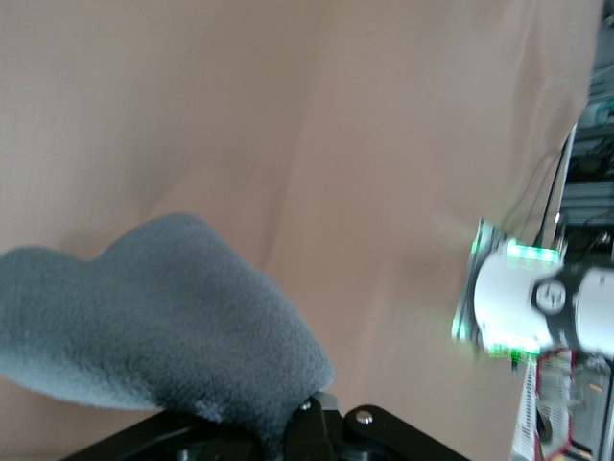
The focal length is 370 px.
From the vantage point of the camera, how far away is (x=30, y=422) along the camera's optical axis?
0.941 feet

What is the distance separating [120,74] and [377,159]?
0.298 metres

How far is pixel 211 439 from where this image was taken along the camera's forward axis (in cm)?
9.8

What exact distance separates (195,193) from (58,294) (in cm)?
20.8

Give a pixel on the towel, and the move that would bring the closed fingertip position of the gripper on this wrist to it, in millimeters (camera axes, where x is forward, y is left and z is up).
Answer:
(162,317), offset (-14, 49, 29)

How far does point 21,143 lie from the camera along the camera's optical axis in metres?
0.280

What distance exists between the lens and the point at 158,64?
1.089ft

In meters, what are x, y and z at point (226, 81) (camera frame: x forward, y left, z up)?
(0.366, 0.082, 0.152)

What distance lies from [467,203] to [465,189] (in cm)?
2.1

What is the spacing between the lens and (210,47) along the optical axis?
357 millimetres

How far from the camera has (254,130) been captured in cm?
38.3

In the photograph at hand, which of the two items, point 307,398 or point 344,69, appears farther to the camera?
point 344,69

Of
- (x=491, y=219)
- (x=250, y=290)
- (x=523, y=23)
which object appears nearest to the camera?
(x=250, y=290)

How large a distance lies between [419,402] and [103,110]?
52.4 centimetres

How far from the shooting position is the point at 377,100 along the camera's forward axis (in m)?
0.473

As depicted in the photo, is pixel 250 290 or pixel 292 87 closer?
pixel 250 290

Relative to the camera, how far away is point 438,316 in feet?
1.792

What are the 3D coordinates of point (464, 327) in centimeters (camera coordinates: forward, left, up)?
(58.2, -24.3, -14.5)
